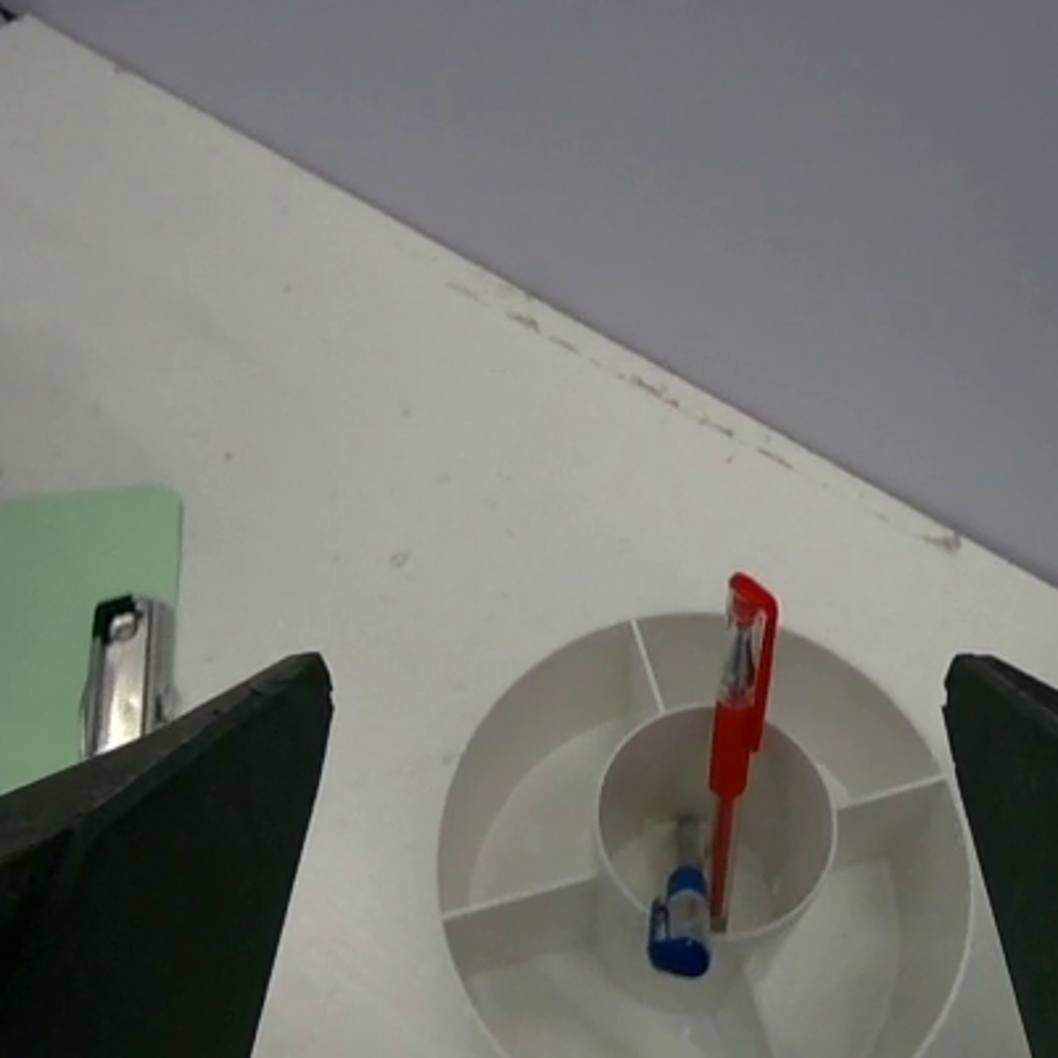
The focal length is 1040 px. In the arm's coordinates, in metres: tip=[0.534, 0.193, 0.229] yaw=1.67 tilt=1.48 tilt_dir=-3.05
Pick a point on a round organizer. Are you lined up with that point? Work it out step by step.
Round organizer: pixel (821, 1001)
Going straight down, the gripper lands at: (595, 1009)
Gap right in the image ≈ 0.073 m
Gap up in the image ≈ 0.004 m
Image right, in the arm's axes = (cos(yaw), sin(yaw)) = (cos(1.67), sin(1.67)) = (-0.099, 0.995)
Image up, in the arm's axes = (-sin(yaw), cos(yaw)) = (-0.995, -0.099)
Move = gap right × image right + gap up × image up = 0.073 × (-0.099, 0.995) + 0.004 × (-0.995, -0.099) = (-0.011, 0.072) m
Target = tip + move = (0.534, 0.193) + (-0.011, 0.072) = (0.523, 0.265) m
Distance to move = √((-0.011)² + 0.072²) = 0.073 m
Lined up (within 0.02 m)? 0.073 ≥ 0.02, so no
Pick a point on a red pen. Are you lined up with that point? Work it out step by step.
Red pen: pixel (745, 689)
Going straight down, the gripper lands at: (595, 1009)
Gap right in the image ≈ 0.035 m
Gap up in the image ≈ 0.054 m
Image right, in the arm's axes = (cos(yaw), sin(yaw)) = (cos(1.67), sin(1.67)) = (-0.099, 0.995)
Image up, in the arm's axes = (-sin(yaw), cos(yaw)) = (-0.995, -0.099)
Move = gap right × image right + gap up × image up = 0.035 × (-0.099, 0.995) + 0.054 × (-0.995, -0.099) = (-0.057, 0.029) m
Target = tip + move = (0.534, 0.193) + (-0.057, 0.029) = (0.477, 0.222) m
Distance to move = √((-0.057)² + 0.029²) = 0.064 m
Lined up (within 0.02 m)? 0.064 ≥ 0.02, so no
